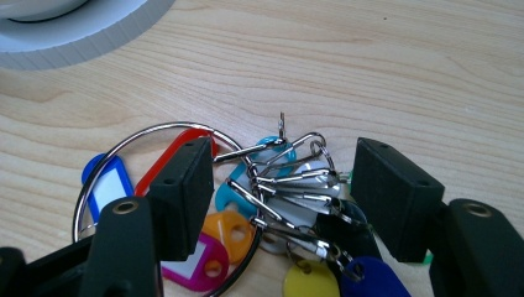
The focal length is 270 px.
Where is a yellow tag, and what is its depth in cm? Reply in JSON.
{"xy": [315, 284], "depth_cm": 10.2}
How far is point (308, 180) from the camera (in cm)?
11.6
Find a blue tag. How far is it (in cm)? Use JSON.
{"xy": [378, 284], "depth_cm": 9.9}
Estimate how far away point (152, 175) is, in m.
0.124
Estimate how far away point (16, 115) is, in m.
0.159
